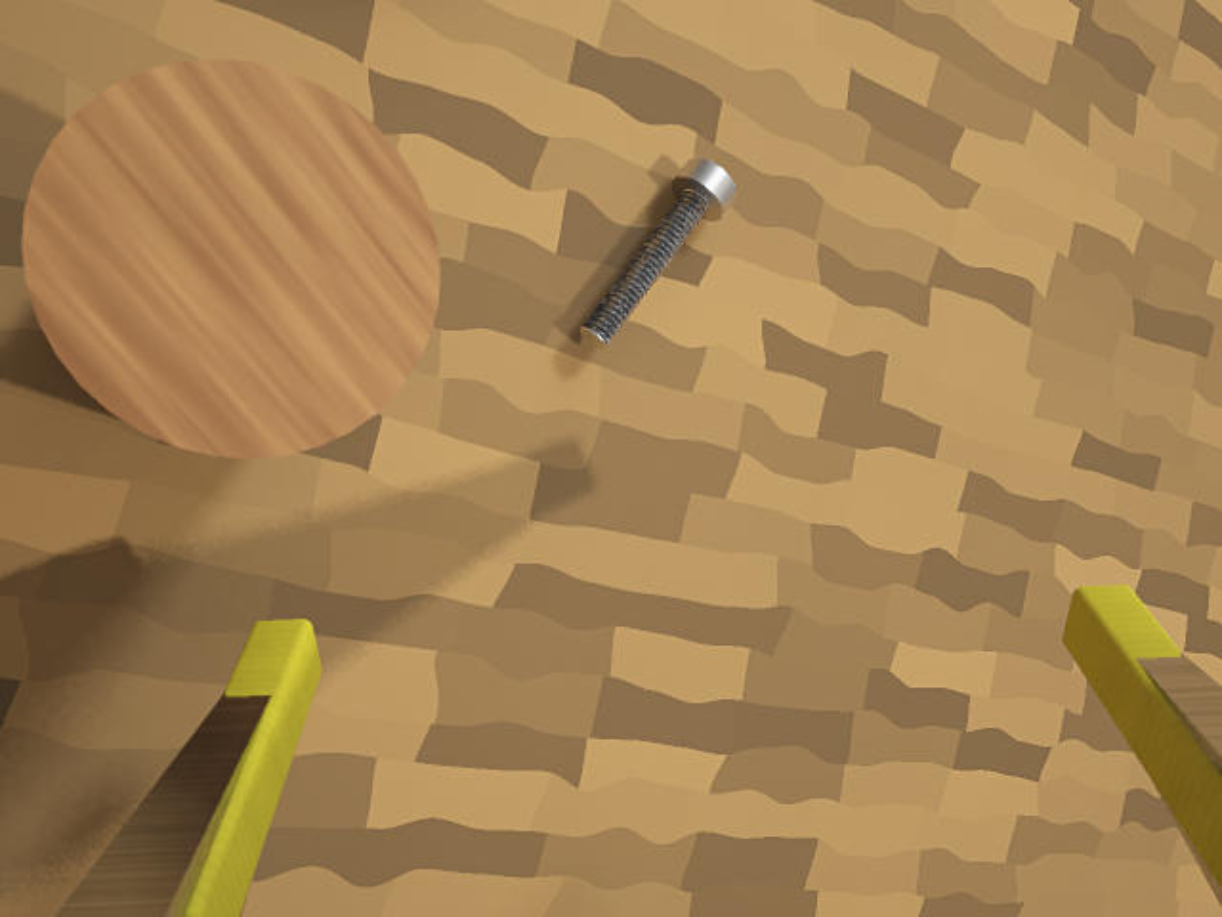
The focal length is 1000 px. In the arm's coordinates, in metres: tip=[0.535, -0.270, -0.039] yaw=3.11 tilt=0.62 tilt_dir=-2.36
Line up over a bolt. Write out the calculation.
Bolt: at (694, 203)
Going straight down, the gripper lands at: (523, 564)
Offset right in the picture ≈ 0.034 m
Offset up in the picture ≈ 0.064 m
Picture right, in the arm's axes = (cos(yaw), sin(yaw)) = (cos(3.11), sin(3.11)) = (-1.000, 0.032)
Picture up, in the arm's axes = (-sin(yaw), cos(yaw)) = (-0.032, -1.000)
Move = offset right · picture right + offset up · picture up = 0.034 · (-1.000, 0.032) + 0.064 · (-0.032, -1.000) = (-0.036, -0.063) m
Goal = tip + move = (0.535, -0.270) + (-0.036, -0.063) = (0.499, -0.333) m
Distance to move = √((-0.036)² + (-0.063)²) = 0.073 m
Lined up before the move (within 0.02 m)? 0.073 ≥ 0.02, so no
